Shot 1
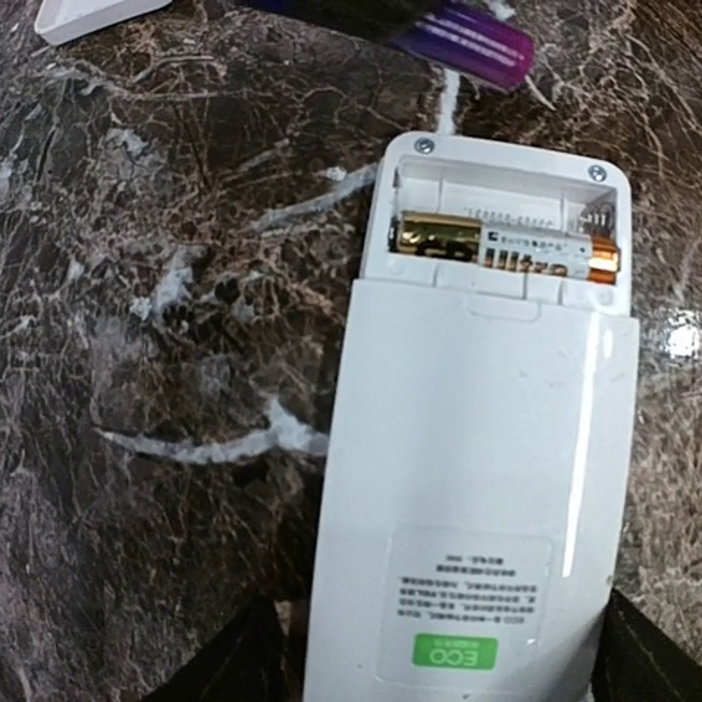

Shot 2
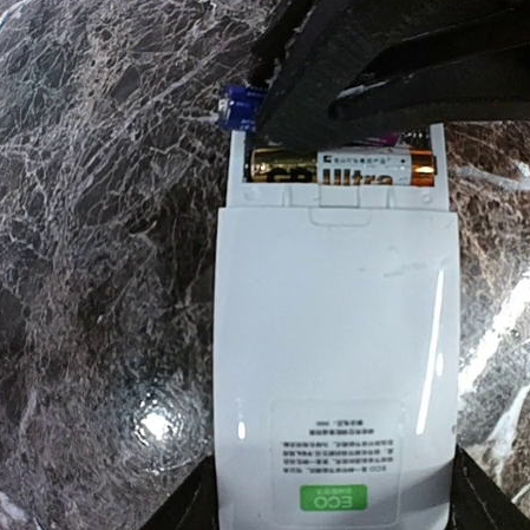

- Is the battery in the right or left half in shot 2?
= right
